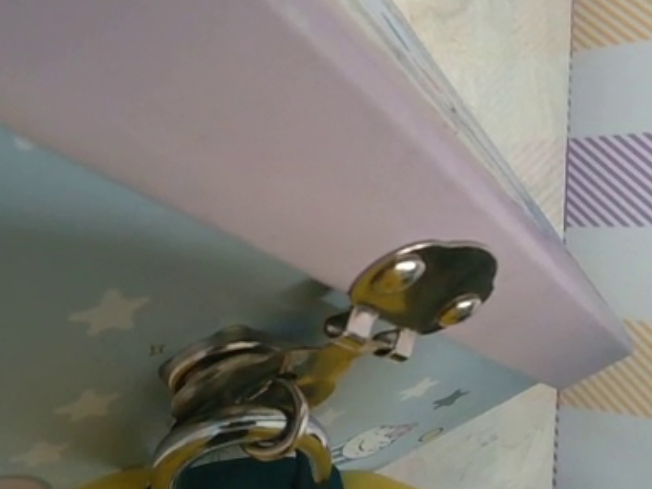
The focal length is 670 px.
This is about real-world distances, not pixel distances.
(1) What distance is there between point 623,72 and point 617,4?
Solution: 2.7in
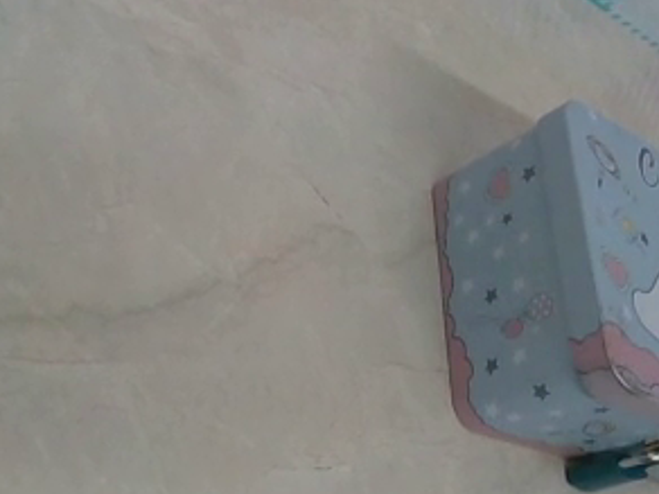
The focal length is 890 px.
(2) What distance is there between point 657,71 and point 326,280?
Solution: 16.9in
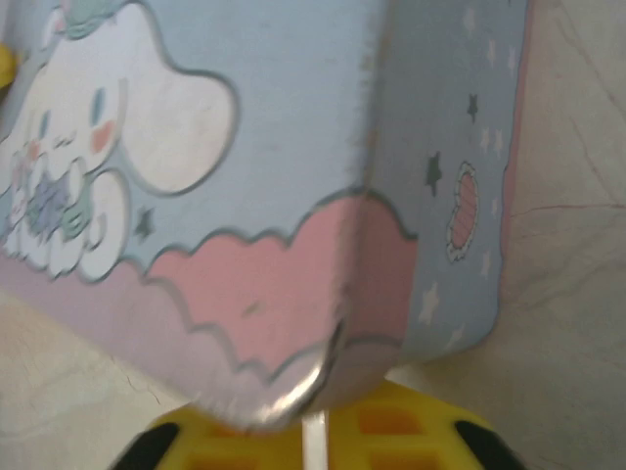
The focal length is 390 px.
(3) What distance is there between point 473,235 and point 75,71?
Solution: 3.8in
